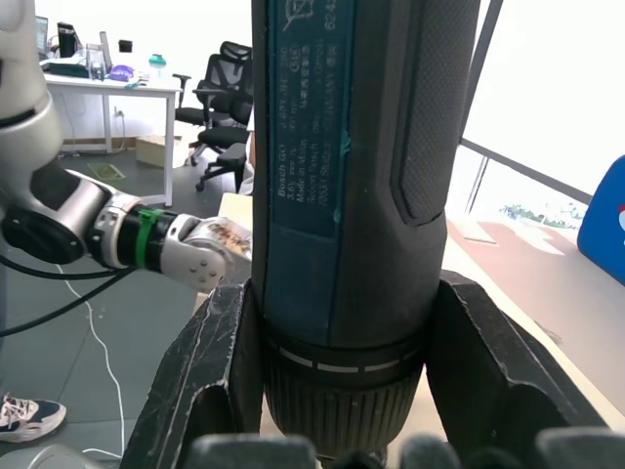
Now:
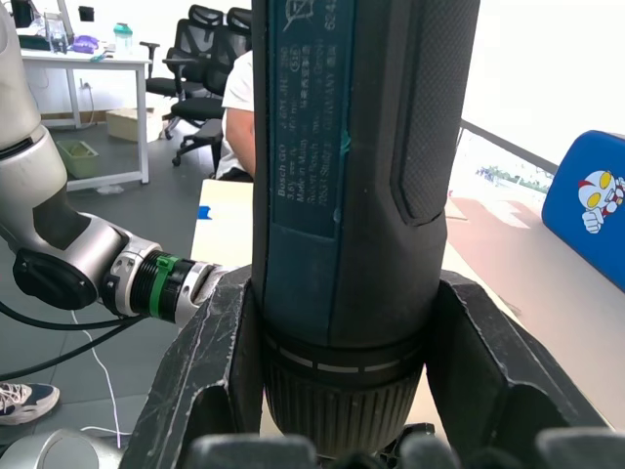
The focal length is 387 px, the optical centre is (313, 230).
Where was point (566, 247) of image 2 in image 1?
[606, 276]
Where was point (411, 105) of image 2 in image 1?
on the gripper
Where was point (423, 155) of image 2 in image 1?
on the gripper
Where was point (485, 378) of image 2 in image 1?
on the gripper
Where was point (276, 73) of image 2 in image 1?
on the gripper
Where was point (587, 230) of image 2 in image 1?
out of view
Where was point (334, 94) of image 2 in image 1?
on the gripper
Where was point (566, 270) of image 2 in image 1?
[608, 298]
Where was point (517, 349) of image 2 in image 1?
on the gripper
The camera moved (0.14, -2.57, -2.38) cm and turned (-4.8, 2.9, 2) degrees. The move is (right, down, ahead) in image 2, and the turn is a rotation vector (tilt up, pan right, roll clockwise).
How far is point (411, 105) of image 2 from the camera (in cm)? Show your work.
Same point in image 1: it moves with the camera, so can't triangulate
Estimated depth ≈ 5.6 cm
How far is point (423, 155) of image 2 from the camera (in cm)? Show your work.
Same point in image 1: it moves with the camera, so can't triangulate
Estimated depth ≈ 5.9 cm
